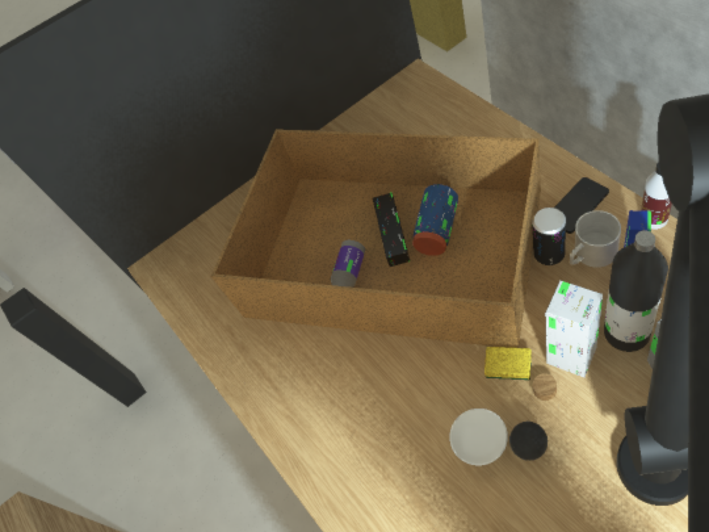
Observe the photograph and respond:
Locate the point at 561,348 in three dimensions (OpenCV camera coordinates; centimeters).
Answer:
(37.1, 14.9, 114.3)

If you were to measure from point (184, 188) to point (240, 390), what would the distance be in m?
0.521

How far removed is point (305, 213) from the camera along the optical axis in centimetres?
158.6

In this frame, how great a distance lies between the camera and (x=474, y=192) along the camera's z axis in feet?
4.899

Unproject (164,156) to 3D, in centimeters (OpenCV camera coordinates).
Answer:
(-42.0, -24.4, 151.0)

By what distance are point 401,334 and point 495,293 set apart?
213 millimetres

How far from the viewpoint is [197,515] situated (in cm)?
210.8

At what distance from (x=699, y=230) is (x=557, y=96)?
4.695 feet

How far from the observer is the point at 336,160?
5.087 feet

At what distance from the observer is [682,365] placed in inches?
29.31

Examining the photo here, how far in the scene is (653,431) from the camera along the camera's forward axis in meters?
0.899

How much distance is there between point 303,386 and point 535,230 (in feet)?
1.832

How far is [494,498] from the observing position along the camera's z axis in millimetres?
1120

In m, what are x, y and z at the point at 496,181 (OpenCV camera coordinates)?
(0.324, -0.191, 1.456)

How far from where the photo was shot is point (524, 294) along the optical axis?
1.287 m

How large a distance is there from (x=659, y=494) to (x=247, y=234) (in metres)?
0.941

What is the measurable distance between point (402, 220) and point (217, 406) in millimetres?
1147

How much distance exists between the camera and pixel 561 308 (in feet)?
3.476
